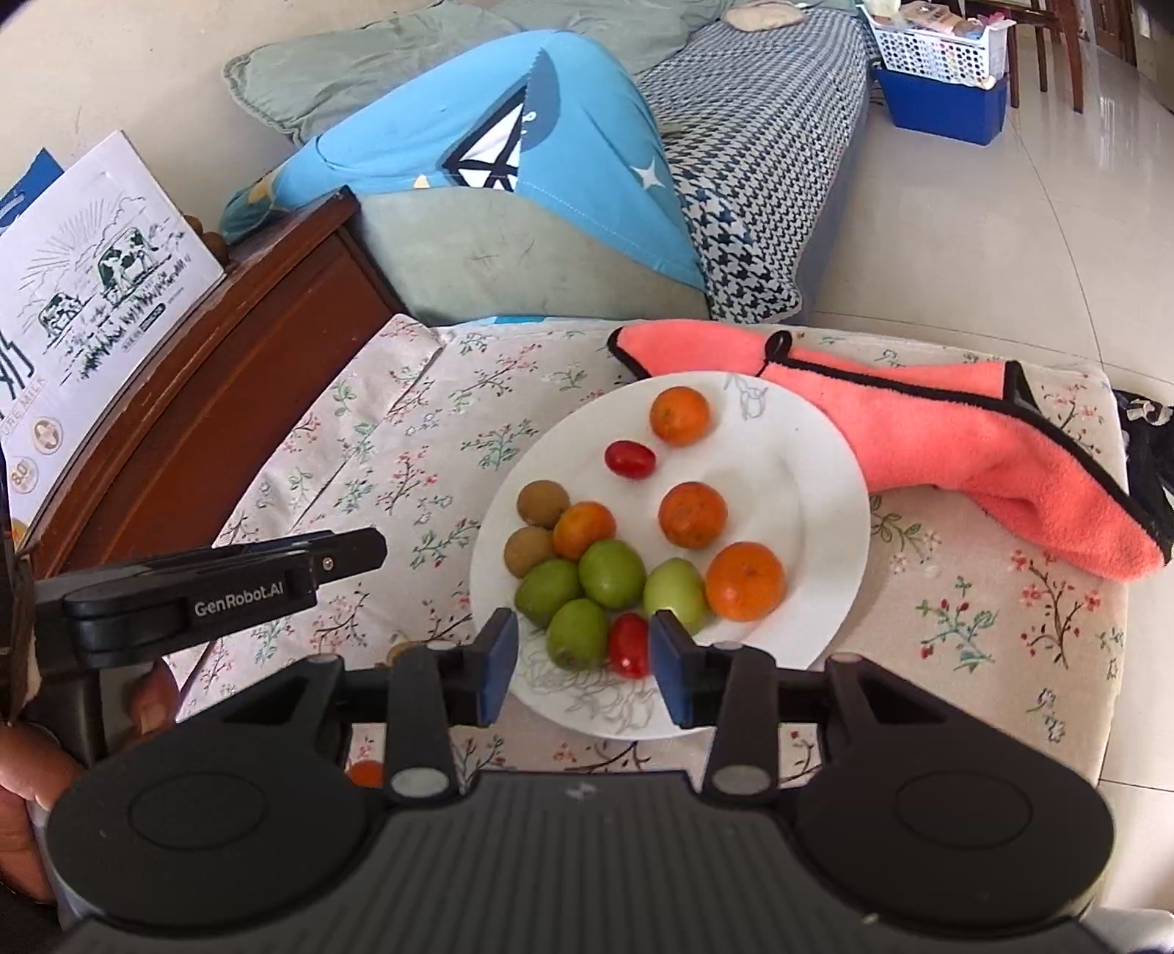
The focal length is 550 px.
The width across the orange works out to 32 millimetres.
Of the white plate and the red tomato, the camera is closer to the white plate.
